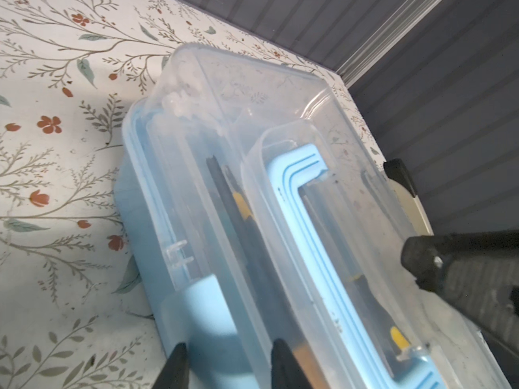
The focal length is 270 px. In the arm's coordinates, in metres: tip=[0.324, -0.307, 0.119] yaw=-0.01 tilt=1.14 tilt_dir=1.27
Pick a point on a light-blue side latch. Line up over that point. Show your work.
Light-blue side latch: at (210, 307)
Spot straight below the gripper: (227, 358)
Offset right in the image ≈ -0.010 m
Offset up in the image ≈ 0.014 m
Image right, in the arm's axes = (cos(yaw), sin(yaw)) = (cos(-0.01), sin(-0.01)) = (1.000, -0.010)
Image up, in the arm's axes = (-sin(yaw), cos(yaw)) = (0.010, 1.000)
Move = offset right × image right + offset up × image up = -0.010 × (1.000, -0.010) + 0.014 × (0.010, 1.000) = (-0.010, 0.014) m
Target = tip + move = (0.324, -0.307) + (-0.010, 0.014) = (0.314, -0.293) m
Distance to move = √((-0.010)² + 0.014²) = 0.017 m
Lined up to begin with (within 0.02 m)? 0.017 < 0.02, so yes
